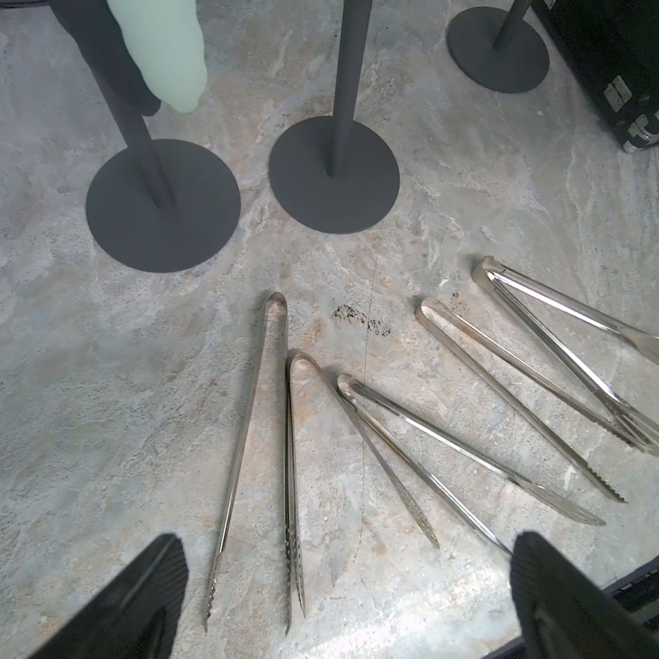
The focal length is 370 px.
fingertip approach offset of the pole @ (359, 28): 25.6 centimetres
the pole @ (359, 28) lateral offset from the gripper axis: Right by 0.9 centimetres
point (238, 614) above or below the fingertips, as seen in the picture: Below
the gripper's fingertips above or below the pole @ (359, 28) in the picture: Below
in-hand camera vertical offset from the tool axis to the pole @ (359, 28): Up by 15.0 centimetres
